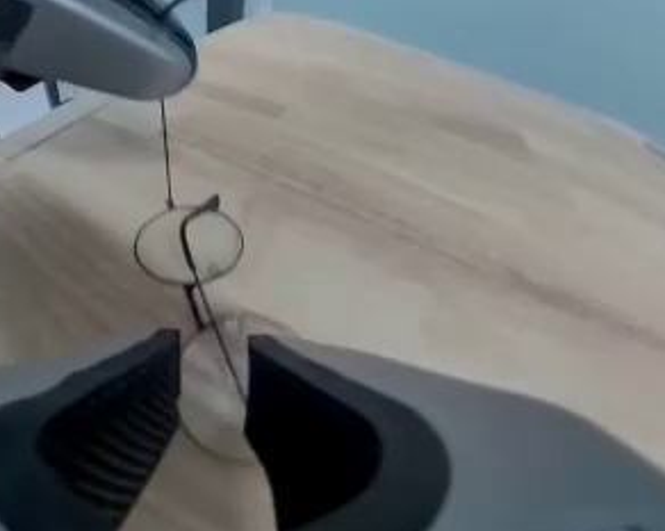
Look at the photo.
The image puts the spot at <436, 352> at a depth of 18.3 centimetres.
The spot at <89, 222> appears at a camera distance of 15.3 centimetres.
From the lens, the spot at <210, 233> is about 17.8 centimetres away.
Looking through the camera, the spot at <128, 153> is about 19.1 centimetres away.
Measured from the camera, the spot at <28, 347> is 11.1 centimetres away.
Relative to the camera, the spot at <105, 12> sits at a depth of 7.1 centimetres.
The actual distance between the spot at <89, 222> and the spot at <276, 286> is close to 10.6 centimetres.
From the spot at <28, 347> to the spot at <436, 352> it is 18.6 centimetres.
